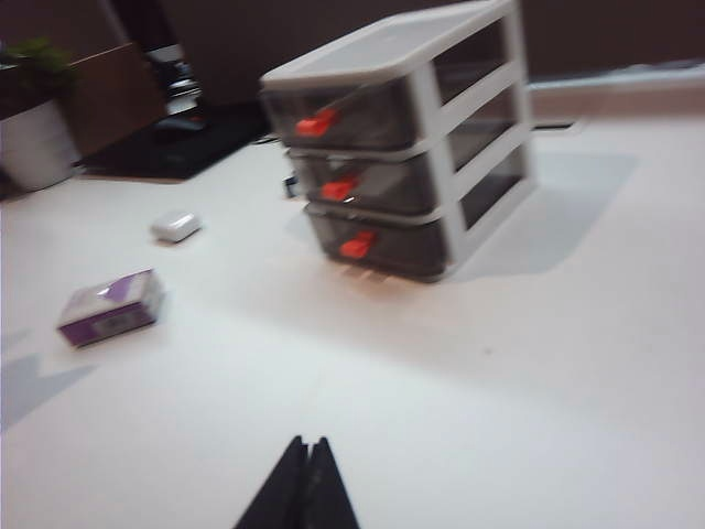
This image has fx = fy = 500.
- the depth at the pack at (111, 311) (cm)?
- ~41.7 cm
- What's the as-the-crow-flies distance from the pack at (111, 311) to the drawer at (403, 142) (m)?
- ~0.279 m
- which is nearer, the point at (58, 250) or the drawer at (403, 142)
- the drawer at (403, 142)
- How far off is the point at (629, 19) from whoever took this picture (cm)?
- ~56.1 cm
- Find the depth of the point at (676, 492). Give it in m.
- ~0.208 m
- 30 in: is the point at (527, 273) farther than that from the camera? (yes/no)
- no
